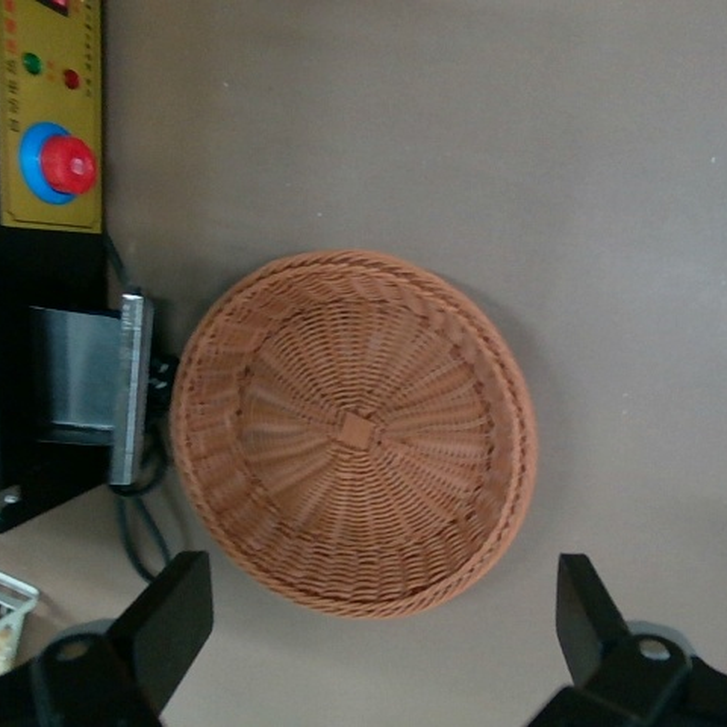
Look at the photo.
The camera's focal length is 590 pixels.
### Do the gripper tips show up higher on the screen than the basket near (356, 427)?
No.

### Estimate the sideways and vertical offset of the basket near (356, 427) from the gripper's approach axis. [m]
Move the gripper 0.049 meters to the left and 0.047 meters down.

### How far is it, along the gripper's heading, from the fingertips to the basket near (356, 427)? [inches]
The basket near (356, 427) is 12.5 inches ahead.

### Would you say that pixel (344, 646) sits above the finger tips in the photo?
No.

